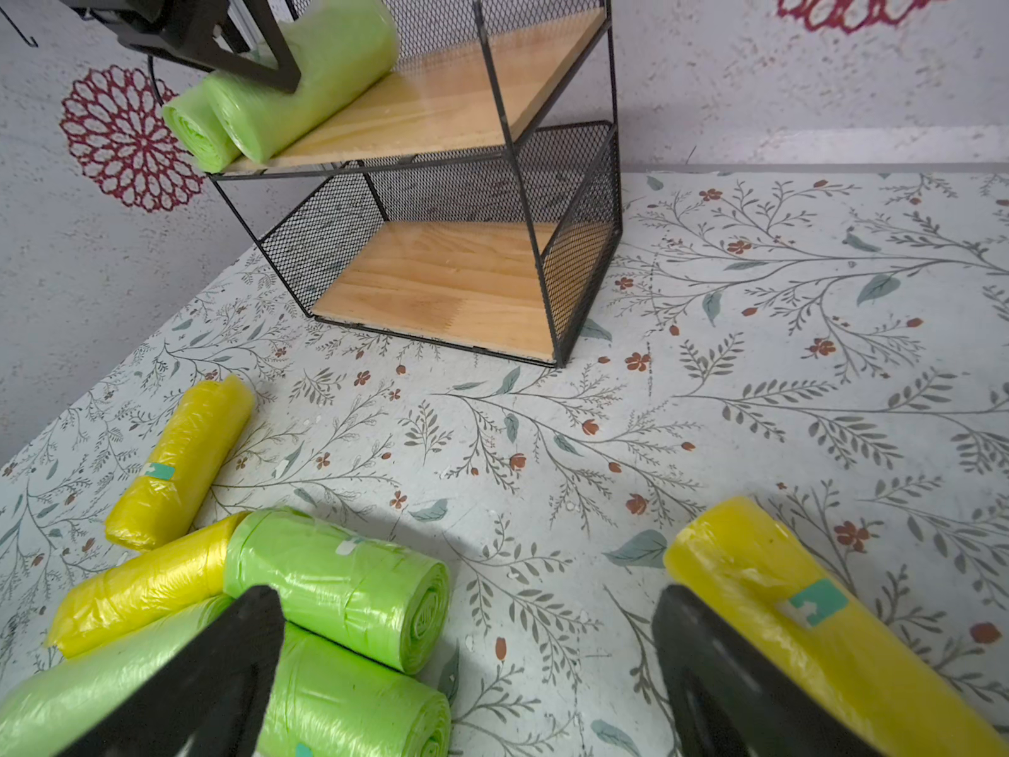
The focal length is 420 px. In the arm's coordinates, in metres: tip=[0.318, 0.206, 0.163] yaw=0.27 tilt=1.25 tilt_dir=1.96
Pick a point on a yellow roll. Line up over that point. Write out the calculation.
Yellow roll: at (783, 590)
Spot straight below the gripper: (574, 715)
Offset right in the picture ≈ 0.093 m
Offset up in the picture ≈ 0.028 m
Picture right, in the arm's axes = (cos(yaw), sin(yaw)) = (cos(0.27), sin(0.27)) = (0.964, 0.267)
Picture up, in the arm's axes = (-sin(yaw), cos(yaw)) = (-0.267, 0.964)
Move = offset right × picture right + offset up × picture up = 0.093 × (0.964, 0.267) + 0.028 × (-0.267, 0.964) = (0.082, 0.052) m
New position = tip + move = (0.318, 0.206) + (0.082, 0.052) = (0.400, 0.258) m
Distance to move = √(0.082² + 0.052²) = 0.097 m
Lined up before the move (within 0.02 m)? 0.097 ≥ 0.02, so no
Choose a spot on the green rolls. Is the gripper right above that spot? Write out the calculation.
Green rolls: at (352, 583)
Spot straight below the gripper: (574, 715)
Offset right in the picture ≈ -0.099 m
Offset up in the picture ≈ 0.048 m
Picture right, in the arm's axes = (cos(yaw), sin(yaw)) = (cos(0.27), sin(0.27)) = (0.964, 0.267)
Picture up, in the arm's axes = (-sin(yaw), cos(yaw)) = (-0.267, 0.964)
Move = offset right × picture right + offset up × picture up = -0.099 × (0.964, 0.267) + 0.048 × (-0.267, 0.964) = (-0.108, 0.020) m
New position = tip + move = (0.318, 0.206) + (-0.108, 0.020) = (0.210, 0.226) m
Distance to move = √((-0.108)² + 0.020²) = 0.110 m
Lined up (within 0.02 m)? 0.110 ≥ 0.02, so no
